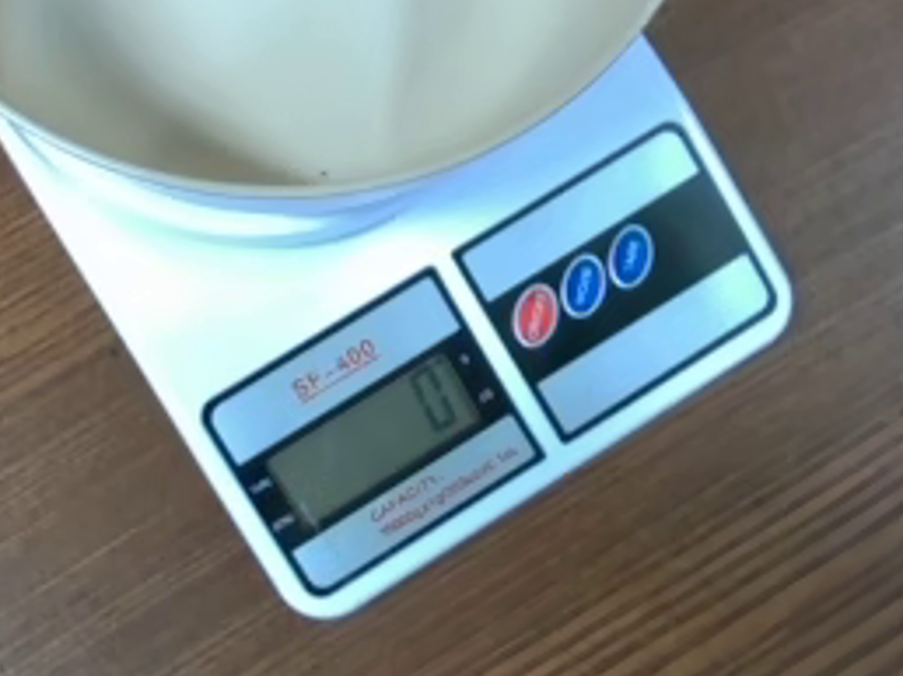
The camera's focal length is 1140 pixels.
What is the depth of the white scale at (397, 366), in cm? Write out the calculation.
Actual size ~ 15.0 cm
Edges: (149, 377), (659, 63)
Size in the image = sqrt((659 - 149)**2 + (377 - 63)**2) = 599 px
Distance from the camera = focal length * actual size / size in the image = 1140 * 15.0 / 599 = 28.5 cm
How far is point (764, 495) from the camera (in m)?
0.304
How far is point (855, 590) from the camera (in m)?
0.303
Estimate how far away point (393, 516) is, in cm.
28.0
